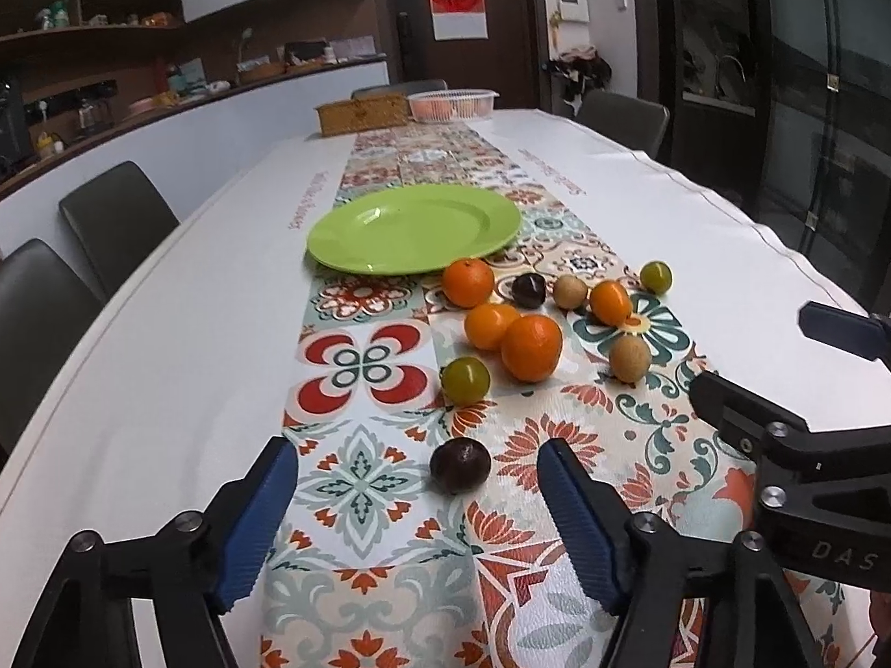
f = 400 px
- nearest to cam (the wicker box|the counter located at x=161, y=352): counter
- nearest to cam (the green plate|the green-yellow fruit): green-yellow fruit
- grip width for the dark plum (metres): 0.030
